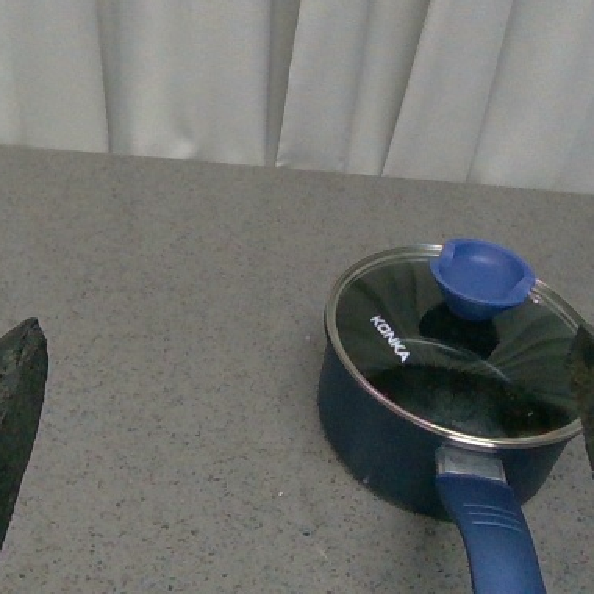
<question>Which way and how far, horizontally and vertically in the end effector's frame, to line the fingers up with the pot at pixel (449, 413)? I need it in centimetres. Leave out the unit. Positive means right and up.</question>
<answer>(10.0, -18.5)</answer>
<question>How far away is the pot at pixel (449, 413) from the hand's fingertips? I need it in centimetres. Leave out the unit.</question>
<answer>26.4</answer>
